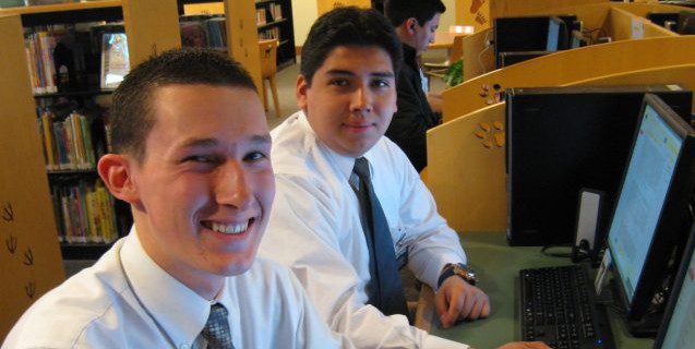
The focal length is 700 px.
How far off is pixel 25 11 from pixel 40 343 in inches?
131

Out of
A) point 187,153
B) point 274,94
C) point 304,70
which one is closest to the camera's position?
point 187,153

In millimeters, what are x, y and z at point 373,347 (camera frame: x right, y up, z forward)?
(56, -373, 1512)

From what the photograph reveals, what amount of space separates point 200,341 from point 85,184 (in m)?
3.13

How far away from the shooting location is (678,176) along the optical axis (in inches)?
46.3

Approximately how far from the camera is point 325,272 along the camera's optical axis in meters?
1.57

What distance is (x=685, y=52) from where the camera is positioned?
8.66 ft

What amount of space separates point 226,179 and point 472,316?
2.83ft

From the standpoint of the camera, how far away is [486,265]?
1945 mm

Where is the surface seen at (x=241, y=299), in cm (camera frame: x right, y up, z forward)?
(-18, -21, 120)

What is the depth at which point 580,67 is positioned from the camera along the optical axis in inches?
114

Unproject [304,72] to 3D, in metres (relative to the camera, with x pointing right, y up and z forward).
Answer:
(-0.11, 0.28, 1.90)

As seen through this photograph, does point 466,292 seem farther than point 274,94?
No

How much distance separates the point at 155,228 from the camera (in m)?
1.00

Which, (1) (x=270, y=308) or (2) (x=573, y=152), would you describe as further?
(2) (x=573, y=152)

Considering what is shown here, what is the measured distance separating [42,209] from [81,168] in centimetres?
72

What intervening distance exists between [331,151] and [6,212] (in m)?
1.87

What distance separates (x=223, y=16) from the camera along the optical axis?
4.45 metres

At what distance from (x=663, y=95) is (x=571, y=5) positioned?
3602 mm

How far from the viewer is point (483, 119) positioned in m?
2.10

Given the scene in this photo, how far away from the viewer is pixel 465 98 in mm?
3305

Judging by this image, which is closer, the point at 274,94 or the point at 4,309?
the point at 4,309

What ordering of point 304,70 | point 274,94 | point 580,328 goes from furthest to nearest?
1. point 274,94
2. point 304,70
3. point 580,328
